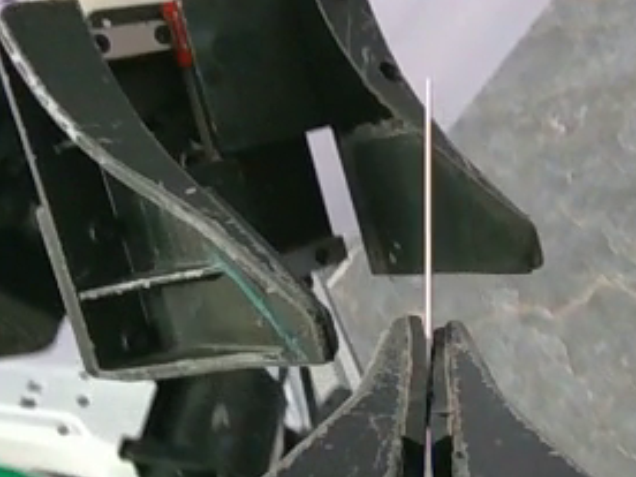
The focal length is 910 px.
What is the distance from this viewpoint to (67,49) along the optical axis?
23.7 cm

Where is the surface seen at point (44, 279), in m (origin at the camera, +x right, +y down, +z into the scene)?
(-0.105, 0.016, 0.367)

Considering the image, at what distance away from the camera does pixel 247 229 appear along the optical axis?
0.706 feet

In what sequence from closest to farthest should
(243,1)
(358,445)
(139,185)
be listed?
(358,445) < (139,185) < (243,1)

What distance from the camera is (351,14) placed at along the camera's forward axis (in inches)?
11.22

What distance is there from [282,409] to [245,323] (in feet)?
1.072

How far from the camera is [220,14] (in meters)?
0.277

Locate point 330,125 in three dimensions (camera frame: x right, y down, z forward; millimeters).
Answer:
(5, -37, 296)

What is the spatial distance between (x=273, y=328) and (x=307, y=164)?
107 millimetres

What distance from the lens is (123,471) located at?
496 millimetres

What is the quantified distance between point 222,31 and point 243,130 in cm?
3.0

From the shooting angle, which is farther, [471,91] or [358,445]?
[471,91]

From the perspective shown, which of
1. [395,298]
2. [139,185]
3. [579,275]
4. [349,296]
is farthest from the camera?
[349,296]

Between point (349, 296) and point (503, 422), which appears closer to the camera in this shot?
point (503, 422)

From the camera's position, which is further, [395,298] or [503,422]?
[395,298]

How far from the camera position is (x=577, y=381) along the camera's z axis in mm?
471

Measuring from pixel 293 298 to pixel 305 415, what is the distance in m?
0.463

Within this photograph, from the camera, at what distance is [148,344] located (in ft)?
0.817

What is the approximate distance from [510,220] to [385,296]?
1.465ft

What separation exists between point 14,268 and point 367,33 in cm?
16.8

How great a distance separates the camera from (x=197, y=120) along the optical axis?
28.1 cm

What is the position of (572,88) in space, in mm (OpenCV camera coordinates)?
(179, -105, 618)

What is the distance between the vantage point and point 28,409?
0.501 meters
